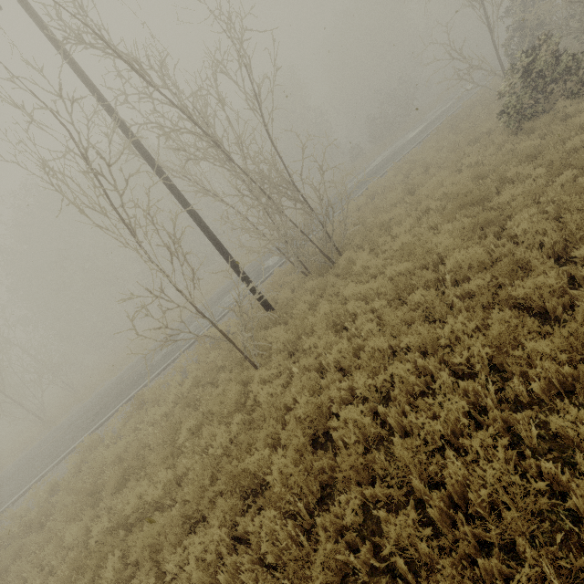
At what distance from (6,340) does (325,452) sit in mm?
27730

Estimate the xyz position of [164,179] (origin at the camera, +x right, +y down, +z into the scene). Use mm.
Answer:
(-3746, -3317, 8594)

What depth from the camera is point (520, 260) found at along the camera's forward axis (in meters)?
5.16

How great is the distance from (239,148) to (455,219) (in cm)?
668

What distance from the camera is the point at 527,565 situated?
8.05ft

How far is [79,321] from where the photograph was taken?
30.6 metres

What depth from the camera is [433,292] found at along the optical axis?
5.57 meters

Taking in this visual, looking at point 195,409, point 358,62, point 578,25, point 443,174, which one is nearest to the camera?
point 195,409

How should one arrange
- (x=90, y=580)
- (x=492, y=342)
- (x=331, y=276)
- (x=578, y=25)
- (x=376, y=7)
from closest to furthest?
1. (x=492, y=342)
2. (x=90, y=580)
3. (x=331, y=276)
4. (x=578, y=25)
5. (x=376, y=7)

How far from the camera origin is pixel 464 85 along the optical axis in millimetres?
33062

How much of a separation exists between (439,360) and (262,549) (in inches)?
148

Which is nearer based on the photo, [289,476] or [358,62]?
[289,476]

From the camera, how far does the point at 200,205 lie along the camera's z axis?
110 feet

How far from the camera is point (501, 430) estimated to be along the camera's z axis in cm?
341

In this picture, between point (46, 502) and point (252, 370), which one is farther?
point (46, 502)

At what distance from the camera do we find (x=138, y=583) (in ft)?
16.1

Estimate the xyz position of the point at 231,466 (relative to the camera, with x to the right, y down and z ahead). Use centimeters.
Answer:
(-104, 300, 502)

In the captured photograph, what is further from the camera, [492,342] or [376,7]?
[376,7]

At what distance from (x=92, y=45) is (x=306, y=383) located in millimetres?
8738

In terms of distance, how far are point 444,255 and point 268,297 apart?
717 cm

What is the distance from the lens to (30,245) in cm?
3025
